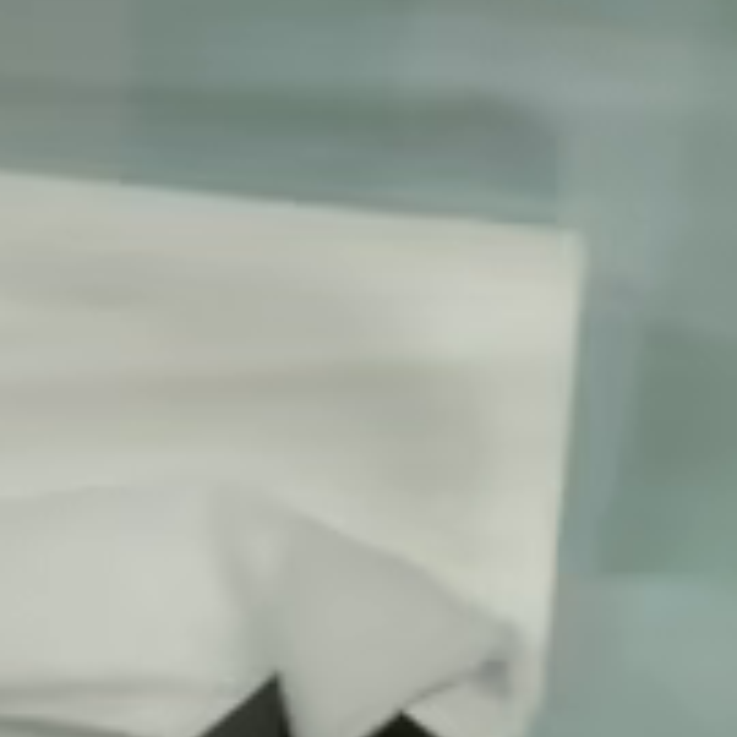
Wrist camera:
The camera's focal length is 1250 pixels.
- The spot at pixel x=13, y=199 from the spot at pixel x=177, y=483, distance? In millimetres, please. Just the number.
= 52
- What distance is the spot at pixel x=177, y=483 from the camera at? In millimetres, please. Just the number.
= 205
- Measure how far the spot at pixel x=128, y=204 and the spot at pixel x=188, y=423 are from each other. In millimetres, please. Just the number.
= 36
- What is the depth value of the spot at pixel x=275, y=171? In millimetres, please. Just the number.
= 195
- Say the depth of the spot at pixel x=13, y=199. In millimetres, please. Just the number.
= 196
- Let me know the depth of the spot at pixel x=188, y=51. In millimetres, please. Just the number.
= 191
- Could you work out the distance between the spot at pixel x=188, y=51 and the spot at pixel x=275, y=171? In millimetres, please. Just the number.
= 22
